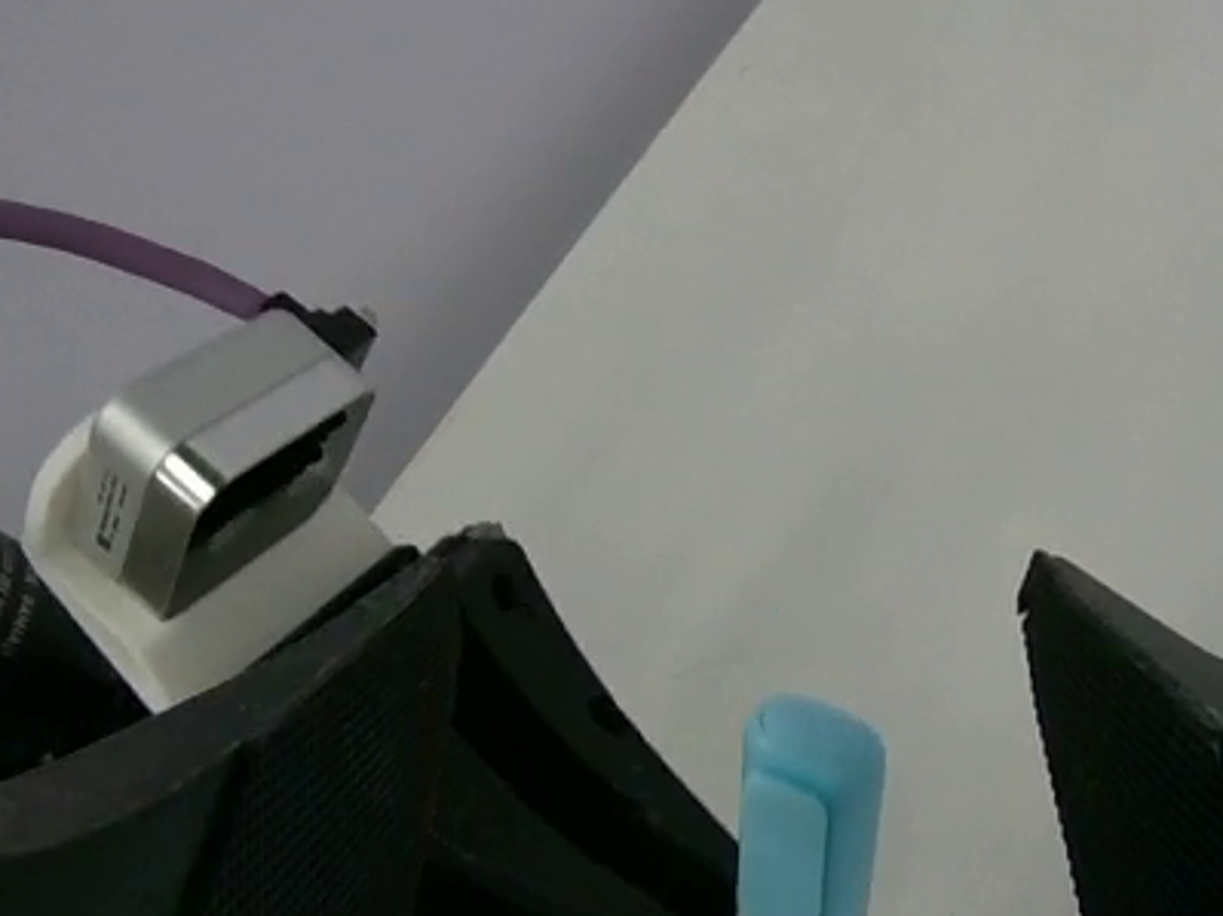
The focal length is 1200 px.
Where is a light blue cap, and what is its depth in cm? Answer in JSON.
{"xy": [810, 767], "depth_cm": 18.8}
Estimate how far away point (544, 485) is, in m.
0.644
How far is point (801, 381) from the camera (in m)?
0.597
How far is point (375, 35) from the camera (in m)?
0.692
